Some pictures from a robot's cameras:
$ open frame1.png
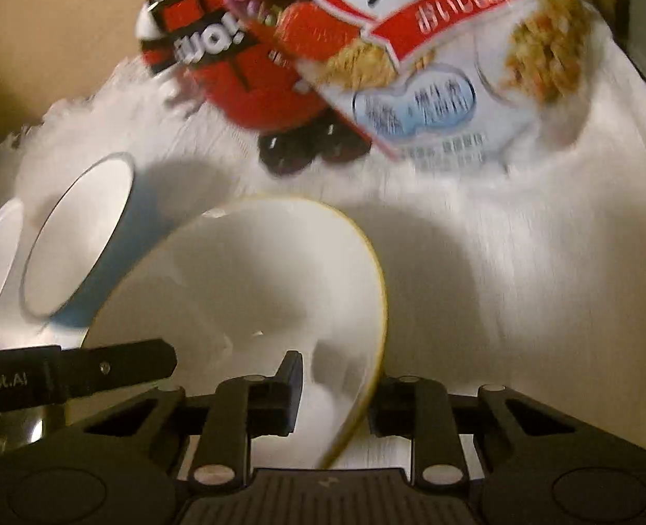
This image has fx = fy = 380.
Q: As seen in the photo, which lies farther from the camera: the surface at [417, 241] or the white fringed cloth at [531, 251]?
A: The surface at [417, 241] is deeper.
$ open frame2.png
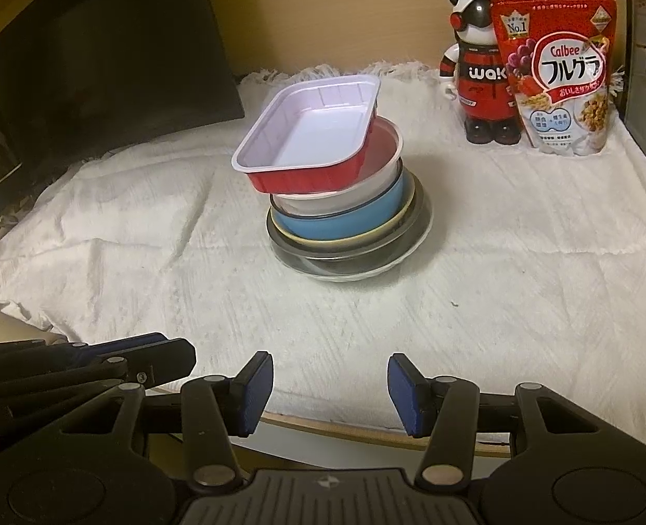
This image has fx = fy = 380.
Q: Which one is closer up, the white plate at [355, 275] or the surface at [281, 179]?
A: The surface at [281, 179], I think.
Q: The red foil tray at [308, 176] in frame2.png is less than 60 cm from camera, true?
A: yes
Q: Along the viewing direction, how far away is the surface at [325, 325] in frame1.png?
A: 14.9 cm.
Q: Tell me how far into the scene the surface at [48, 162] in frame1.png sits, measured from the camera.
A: 36.2 cm or so.
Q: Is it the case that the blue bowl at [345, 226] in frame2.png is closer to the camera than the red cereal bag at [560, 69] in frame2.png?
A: yes
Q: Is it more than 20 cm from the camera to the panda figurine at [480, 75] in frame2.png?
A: yes
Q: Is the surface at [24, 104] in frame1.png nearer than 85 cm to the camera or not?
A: yes
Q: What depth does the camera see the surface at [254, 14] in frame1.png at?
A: Maybe 14.5 cm.
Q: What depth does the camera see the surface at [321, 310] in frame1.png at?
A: 15.1 cm from the camera.
